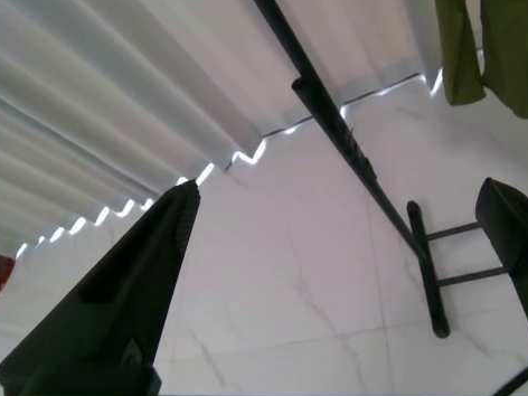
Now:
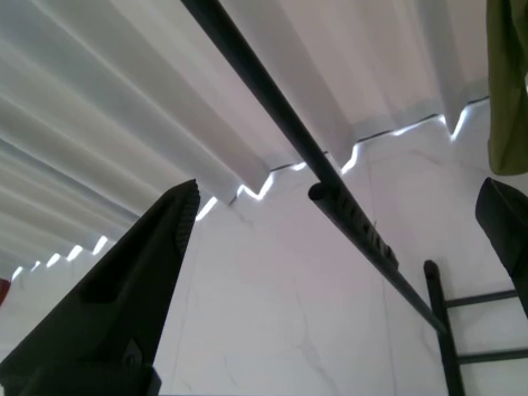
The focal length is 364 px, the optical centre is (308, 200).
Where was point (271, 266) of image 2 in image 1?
[266, 221]
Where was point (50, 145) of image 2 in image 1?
[54, 111]
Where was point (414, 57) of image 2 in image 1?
[393, 15]
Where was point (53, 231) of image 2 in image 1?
[57, 202]
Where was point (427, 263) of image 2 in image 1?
[410, 203]
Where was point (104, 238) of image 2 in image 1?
[107, 209]
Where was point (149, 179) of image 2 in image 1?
[148, 145]
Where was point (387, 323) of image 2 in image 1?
[374, 260]
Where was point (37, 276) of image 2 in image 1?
[41, 253]
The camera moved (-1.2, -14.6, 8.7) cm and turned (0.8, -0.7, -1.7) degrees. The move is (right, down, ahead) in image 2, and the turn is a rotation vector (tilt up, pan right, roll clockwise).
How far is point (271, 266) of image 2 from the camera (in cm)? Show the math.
Match in image 1: (266, 221)
Lens distortion: small
With the camera's turn undone = (266, 221) rotated by (-0.8, 0.7, 1.7) degrees = (270, 225)
Shift in y = 225 - 266 = -41 px
Pixels from centre = 225 - 200 = 25 px
Depth = (focal length · move down - pixels from centre · move ahead) / shift = (364 · (-14.6) - 25 · 8.7) / (-41) = (-5314.4 - 217.5) / (-41) = -5531.9 / (-41) = 134.9 cm
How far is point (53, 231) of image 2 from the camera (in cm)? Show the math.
Match in image 1: (57, 202)
Lens distortion: small
With the camera's turn undone = (57, 202) rotated by (-0.8, 0.7, 1.7) degrees = (63, 200)
Shift in y = 200 - 231 = -31 px
Pixels from centre = 200 - 200 = 0 px
Depth = (focal length · move down - pixels from centre · move ahead) / shift = (364 · (-14.6) - 0 · 8.7) / (-31) = (-5314.4 - 0) / (-31) = -5314.4 / (-31) = 171.4 cm
